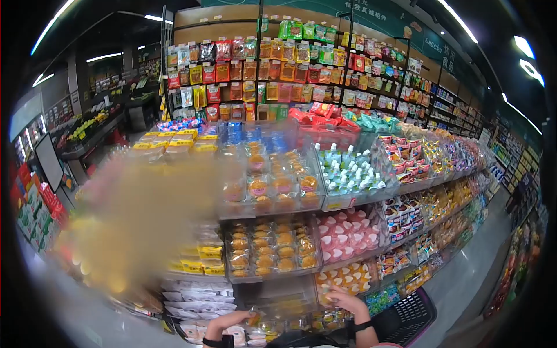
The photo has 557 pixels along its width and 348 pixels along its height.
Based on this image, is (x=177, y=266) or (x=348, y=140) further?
(x=348, y=140)

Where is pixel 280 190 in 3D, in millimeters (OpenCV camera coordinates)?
(-2, 69, 486)

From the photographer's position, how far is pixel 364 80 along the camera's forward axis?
2167mm

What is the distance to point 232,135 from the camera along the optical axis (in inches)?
29.99

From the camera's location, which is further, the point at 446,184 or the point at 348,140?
the point at 446,184

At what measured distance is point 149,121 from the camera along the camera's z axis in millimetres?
2859

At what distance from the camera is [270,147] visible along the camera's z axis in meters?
0.783

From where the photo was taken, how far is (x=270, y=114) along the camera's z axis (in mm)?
2341

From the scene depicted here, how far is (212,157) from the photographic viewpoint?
45.4 cm

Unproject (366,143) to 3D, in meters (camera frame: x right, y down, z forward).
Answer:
(0.396, -0.100, 0.758)

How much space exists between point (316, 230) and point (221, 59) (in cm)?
197.1

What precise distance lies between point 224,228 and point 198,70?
195.8 cm

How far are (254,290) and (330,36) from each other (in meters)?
2.584

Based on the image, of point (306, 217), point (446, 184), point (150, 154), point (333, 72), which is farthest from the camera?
point (333, 72)

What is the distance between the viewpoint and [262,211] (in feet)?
1.564

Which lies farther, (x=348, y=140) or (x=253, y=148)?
(x=348, y=140)

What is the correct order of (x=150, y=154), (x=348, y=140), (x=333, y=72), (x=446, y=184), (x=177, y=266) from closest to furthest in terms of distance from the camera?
1. (x=150, y=154)
2. (x=177, y=266)
3. (x=348, y=140)
4. (x=446, y=184)
5. (x=333, y=72)

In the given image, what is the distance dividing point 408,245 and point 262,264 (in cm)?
83.3

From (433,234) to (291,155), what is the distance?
1104mm

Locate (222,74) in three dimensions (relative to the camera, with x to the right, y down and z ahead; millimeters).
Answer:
(-692, -1072, 1847)

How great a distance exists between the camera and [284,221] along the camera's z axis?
0.582 m

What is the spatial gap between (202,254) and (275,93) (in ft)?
6.908

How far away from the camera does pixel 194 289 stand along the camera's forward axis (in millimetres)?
486
